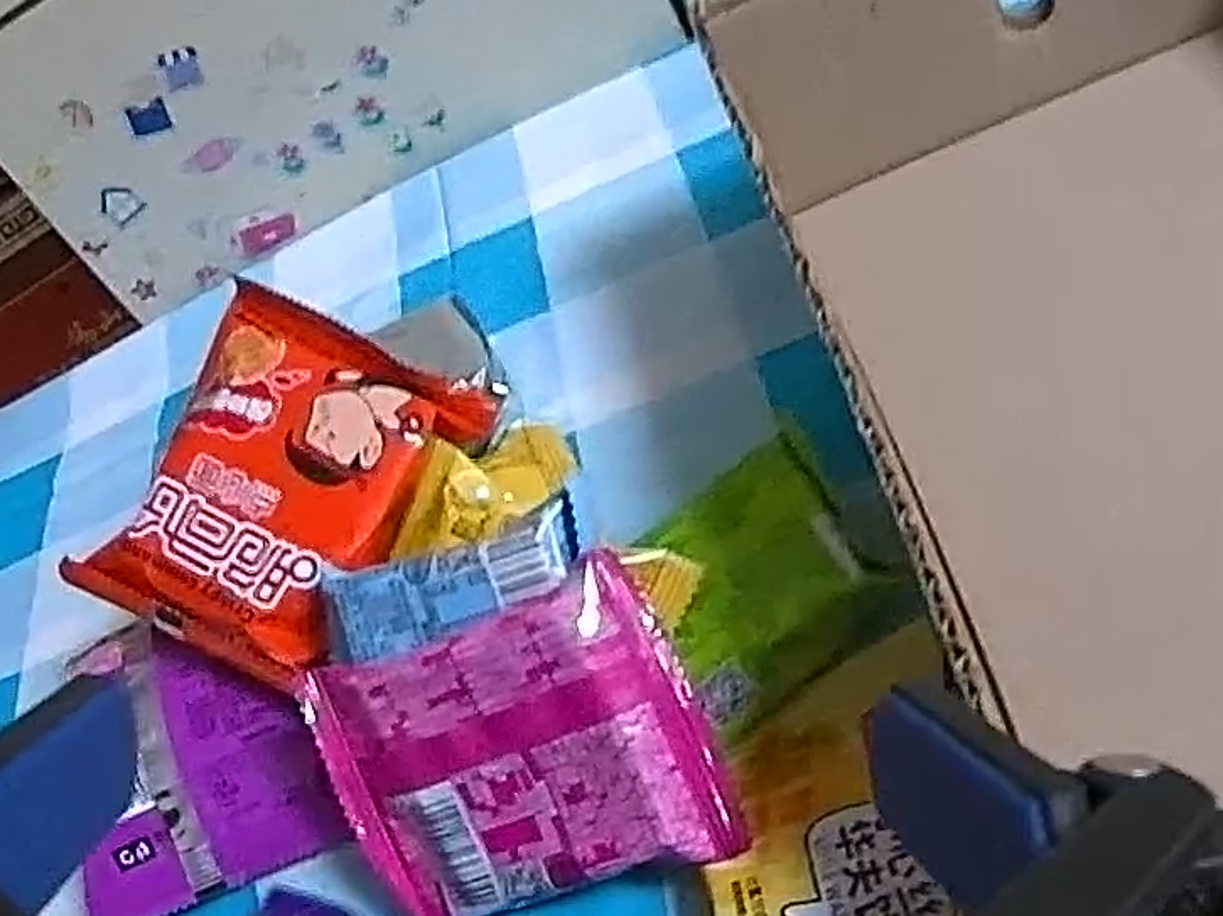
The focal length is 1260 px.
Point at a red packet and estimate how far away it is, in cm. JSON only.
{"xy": [289, 461], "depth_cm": 32.8}
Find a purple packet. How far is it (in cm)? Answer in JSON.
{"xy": [233, 797], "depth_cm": 30.9}
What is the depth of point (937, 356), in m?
0.31
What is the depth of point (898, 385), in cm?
30.7
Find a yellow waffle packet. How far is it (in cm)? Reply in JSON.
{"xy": [468, 491], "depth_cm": 30.9}
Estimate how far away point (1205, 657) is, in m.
0.22
